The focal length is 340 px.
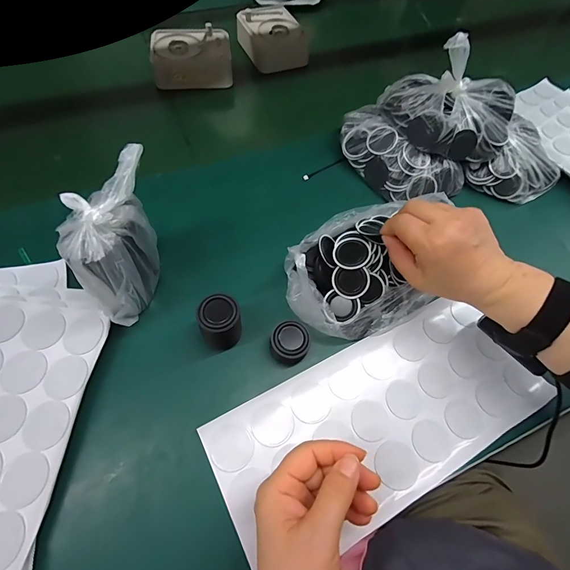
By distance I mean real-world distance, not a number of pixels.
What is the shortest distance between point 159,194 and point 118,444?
0.934 ft

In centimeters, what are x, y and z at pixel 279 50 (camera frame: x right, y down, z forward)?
(-0.9, -40.6, 58.2)

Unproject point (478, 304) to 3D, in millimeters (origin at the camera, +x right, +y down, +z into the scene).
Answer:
(174, 17, 307)

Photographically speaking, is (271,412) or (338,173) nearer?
(271,412)

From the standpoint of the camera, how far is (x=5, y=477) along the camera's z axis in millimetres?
281

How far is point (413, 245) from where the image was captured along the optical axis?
0.294 m

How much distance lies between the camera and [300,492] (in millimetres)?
240

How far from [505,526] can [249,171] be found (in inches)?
21.27

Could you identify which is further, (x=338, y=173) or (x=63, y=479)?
(x=338, y=173)

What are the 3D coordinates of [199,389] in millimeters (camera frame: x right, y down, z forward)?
(-83, 101, 332)

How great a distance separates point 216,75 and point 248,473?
0.557 metres

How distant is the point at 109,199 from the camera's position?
0.270 meters

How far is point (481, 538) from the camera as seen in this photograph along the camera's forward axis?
0.384 m

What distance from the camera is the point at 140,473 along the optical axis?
0.296m

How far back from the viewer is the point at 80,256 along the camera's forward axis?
0.266 metres

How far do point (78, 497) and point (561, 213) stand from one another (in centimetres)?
63.7

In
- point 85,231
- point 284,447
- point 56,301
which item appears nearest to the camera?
point 85,231

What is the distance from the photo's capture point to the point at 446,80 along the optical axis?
16.09 inches

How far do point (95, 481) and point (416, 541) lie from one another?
0.325 meters

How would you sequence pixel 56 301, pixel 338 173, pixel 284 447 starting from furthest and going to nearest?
pixel 338 173 > pixel 56 301 > pixel 284 447

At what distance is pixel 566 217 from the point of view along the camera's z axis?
0.462m

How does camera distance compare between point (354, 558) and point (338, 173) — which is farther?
point (338, 173)

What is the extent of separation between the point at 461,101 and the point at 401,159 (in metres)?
0.096
